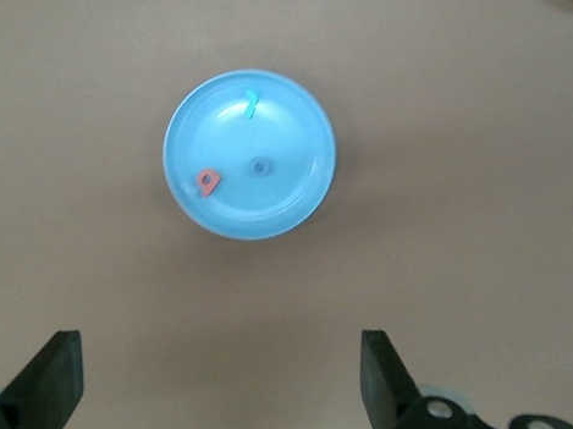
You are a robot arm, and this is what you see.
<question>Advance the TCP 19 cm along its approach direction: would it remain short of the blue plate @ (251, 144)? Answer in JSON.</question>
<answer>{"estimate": true}</answer>
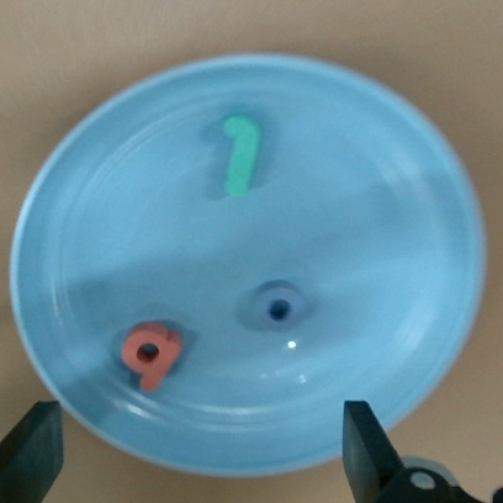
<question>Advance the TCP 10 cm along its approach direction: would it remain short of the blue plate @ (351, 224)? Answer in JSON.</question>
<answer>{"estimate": false}</answer>
